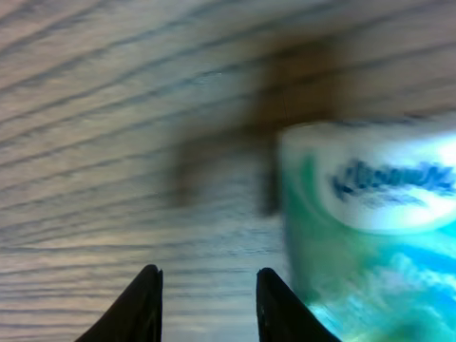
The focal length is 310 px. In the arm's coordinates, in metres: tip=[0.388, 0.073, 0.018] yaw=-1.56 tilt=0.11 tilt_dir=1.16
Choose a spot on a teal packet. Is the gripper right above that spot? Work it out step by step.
Teal packet: pixel (395, 208)
Going straight down, the gripper lands at: (224, 237)
Gap right in the image: about 0.044 m
Gap up in the image: about 0.032 m
Image right, in the arm's axes = (cos(yaw), sin(yaw)) = (cos(-1.56), sin(-1.56)) = (0.011, -1.000)
Image up, in the arm's axes = (-sin(yaw), cos(yaw)) = (1.000, 0.011)
Move = gap right * image right + gap up * image up = 0.044 * (0.011, -1.000) + 0.032 * (1.000, 0.011) = (0.032, -0.044) m
Target = tip + move = (0.388, 0.073) + (0.032, -0.044) = (0.420, 0.029) m
Distance to move = sqrt(0.032^2 + (-0.044)^2) = 0.054 m
Lined up (within 0.02 m)? 0.054 >= 0.02, so no
